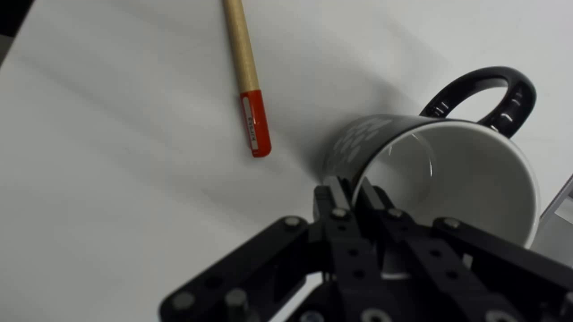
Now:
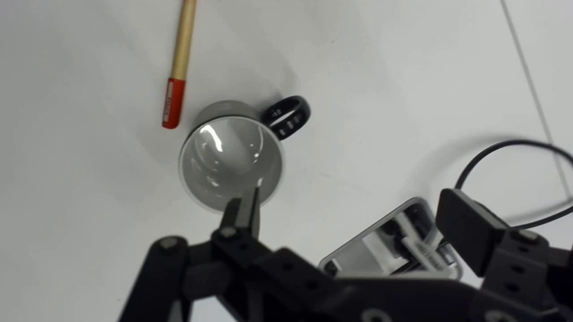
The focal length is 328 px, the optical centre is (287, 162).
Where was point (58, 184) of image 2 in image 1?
[162, 270]
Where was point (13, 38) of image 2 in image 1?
[57, 121]
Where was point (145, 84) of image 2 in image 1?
[215, 114]
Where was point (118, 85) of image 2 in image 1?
[186, 129]
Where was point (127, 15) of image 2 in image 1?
[166, 40]
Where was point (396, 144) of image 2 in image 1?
[560, 62]
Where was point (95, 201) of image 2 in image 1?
hidden
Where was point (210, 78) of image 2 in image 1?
[288, 74]
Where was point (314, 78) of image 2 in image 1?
[418, 19]
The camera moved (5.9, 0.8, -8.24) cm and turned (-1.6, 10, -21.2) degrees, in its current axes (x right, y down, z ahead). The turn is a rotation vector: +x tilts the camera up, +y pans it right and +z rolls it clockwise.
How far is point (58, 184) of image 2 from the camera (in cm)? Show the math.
In image 1: (162, 270)
Lens distortion: small
With the camera's turn undone = (162, 270) rotated by (1.6, -10, 21.2) degrees = (60, 202)
Shift in y = 202 − 184 = 18 px
Pixels from centre = 202 − 162 = 40 px
Depth = (focal length × move down − pixels from centre × move ahead) ÷ shift = (328 × 0.8 − 40 × (-8.24)) ÷ 18 = (262.4 − (-329.6)) ÷ 18 = 592 ÷ 18 = 32.9 cm
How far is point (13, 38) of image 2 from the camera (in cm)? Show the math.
In image 1: (57, 121)
Lens distortion: small
With the camera's turn undone = (57, 121) rotated by (1.6, -10, 21.2) degrees = (-3, 0)
Shift in y = 0 − 38 = -38 px
Pixels from centre = 0 − 162 = -162 px
Depth = (focal length × move down − pixels from centre × move ahead) ÷ shift = (328 × 0.8 − (-162) × (-8.24)) ÷ (-38) = (262.4 − 1334.88) ÷ (-38) = -1072.48 ÷ (-38) = 28.2 cm
